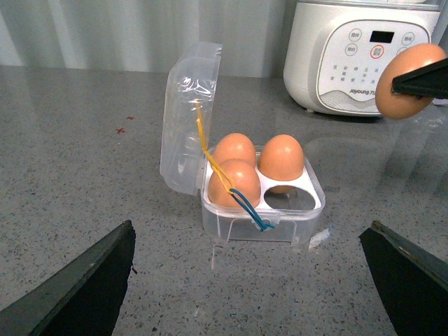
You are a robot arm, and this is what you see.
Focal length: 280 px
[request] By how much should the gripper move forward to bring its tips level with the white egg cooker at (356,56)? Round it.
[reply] 14 inches.
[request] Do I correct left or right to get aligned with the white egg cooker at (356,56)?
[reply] Right.
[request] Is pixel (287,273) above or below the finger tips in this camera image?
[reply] Below.
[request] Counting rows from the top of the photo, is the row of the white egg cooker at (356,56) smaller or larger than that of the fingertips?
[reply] Smaller.
